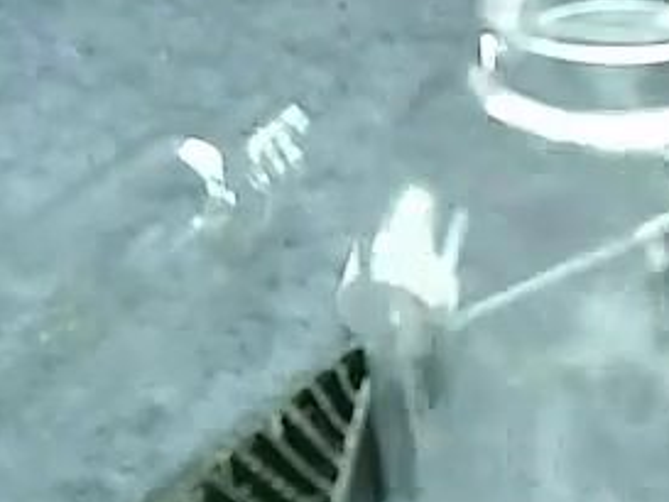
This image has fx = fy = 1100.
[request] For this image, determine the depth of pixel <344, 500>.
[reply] 10.2 cm.
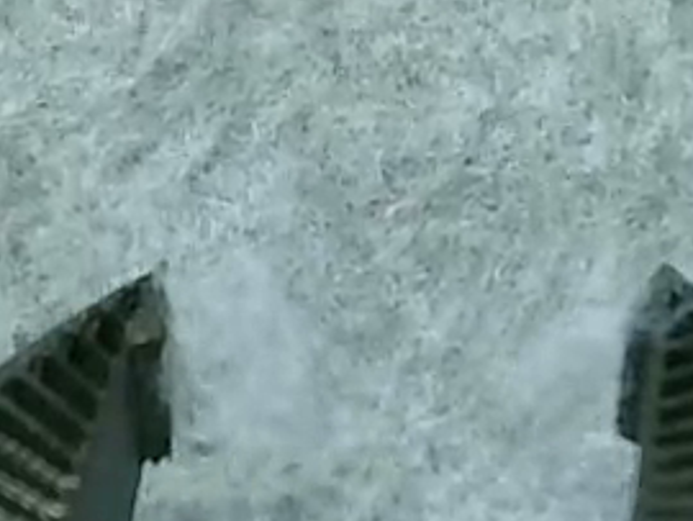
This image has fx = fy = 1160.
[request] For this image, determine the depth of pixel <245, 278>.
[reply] 16.2 cm.
